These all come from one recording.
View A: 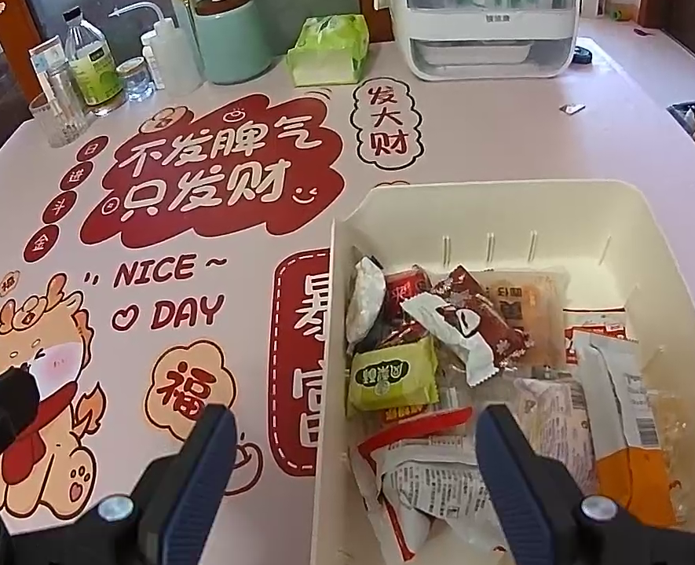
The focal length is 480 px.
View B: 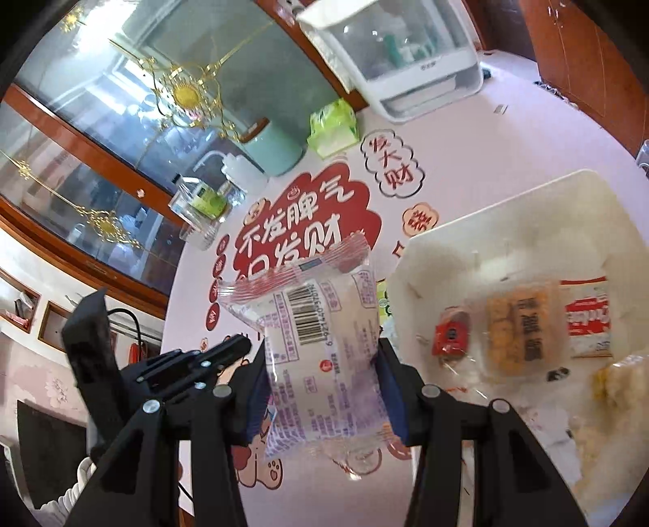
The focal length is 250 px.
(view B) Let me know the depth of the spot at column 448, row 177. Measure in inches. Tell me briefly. Looks like 11.8 in.
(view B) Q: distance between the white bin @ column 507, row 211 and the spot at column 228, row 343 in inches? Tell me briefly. About 10.4 in, straight-line.
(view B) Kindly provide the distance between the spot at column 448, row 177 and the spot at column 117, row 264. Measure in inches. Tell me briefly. ~59.1 in
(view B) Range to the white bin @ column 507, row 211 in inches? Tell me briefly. The white bin @ column 507, row 211 sits about 6.4 in away.
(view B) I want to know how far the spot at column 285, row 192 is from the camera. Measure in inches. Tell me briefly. Roughly 20.6 in.
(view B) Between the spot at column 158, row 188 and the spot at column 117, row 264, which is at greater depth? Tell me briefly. Probably the spot at column 117, row 264.
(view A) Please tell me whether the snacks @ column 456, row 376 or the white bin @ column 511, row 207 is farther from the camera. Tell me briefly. Probably the white bin.
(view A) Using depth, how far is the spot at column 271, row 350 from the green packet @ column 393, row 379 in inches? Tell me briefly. Roughly 4.9 in in a straight line.
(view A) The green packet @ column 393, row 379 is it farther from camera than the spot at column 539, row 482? Yes
